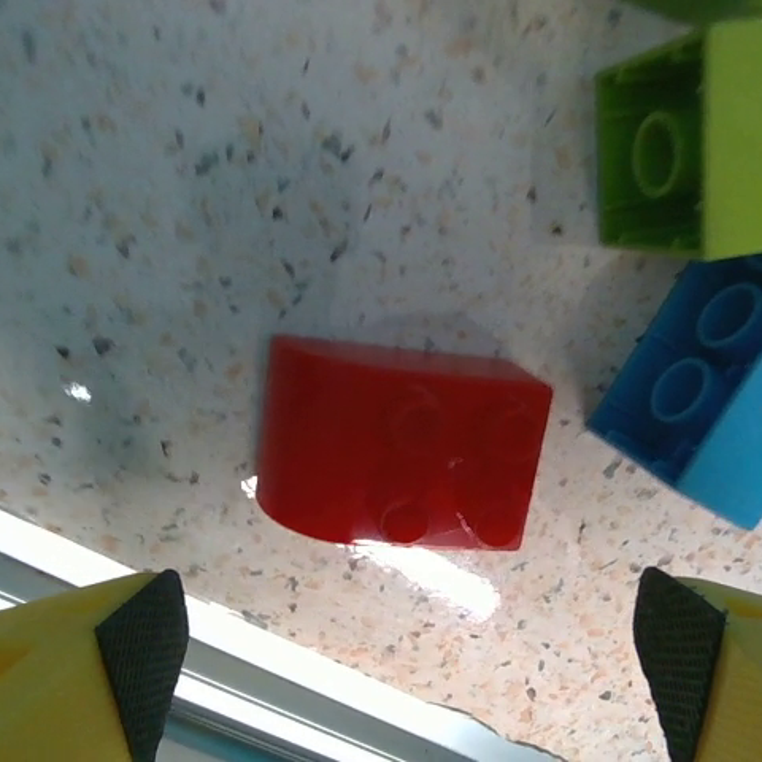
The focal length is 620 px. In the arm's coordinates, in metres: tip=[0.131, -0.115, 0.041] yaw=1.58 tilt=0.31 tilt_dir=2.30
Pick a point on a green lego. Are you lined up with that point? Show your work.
Green lego: at (711, 173)
Spot straight below the gripper: (392, 558)
Offset right in the picture ≈ 0.044 m
Offset up in the picture ≈ 0.063 m
Picture right, in the arm's axes = (cos(yaw), sin(yaw)) = (cos(1.58), sin(1.58)) = (-0.009, 1.000)
Picture up, in the arm's axes = (-sin(yaw), cos(yaw)) = (-1.000, -0.009)
Move = offset right × picture right + offset up × picture up = 0.044 × (-0.009, 1.000) + 0.063 × (-1.000, -0.009) = (-0.063, 0.043) m
Target = tip + move = (0.131, -0.115) + (-0.063, 0.043) = (0.068, -0.072) m
Distance to move = √((-0.063)² + 0.043²) = 0.076 m
Lined up (within 0.02 m)? 0.076 ≥ 0.02, so no
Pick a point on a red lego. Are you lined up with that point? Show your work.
Red lego: at (394, 445)
Spot straight below the gripper: (392, 558)
Offset right in the picture ≈ 0.000 m
Offset up in the picture ≈ 0.020 m
Picture right, in the arm's axes = (cos(yaw), sin(yaw)) = (cos(1.58), sin(1.58)) = (-0.009, 1.000)
Picture up, in the arm's axes = (-sin(yaw), cos(yaw)) = (-1.000, -0.009)
Move = offset right × picture right + offset up × picture up = 0.000 × (-0.009, 1.000) + 0.020 × (-1.000, -0.009) = (-0.020, 0.000) m
Target = tip + move = (0.131, -0.115) + (-0.020, 0.000) = (0.111, -0.115) m
Distance to move = √((-0.020)² + 0.000²) = 0.02000 m
Lined up (within 0.02 m)? 0.02000 ≥ 0.02, so no
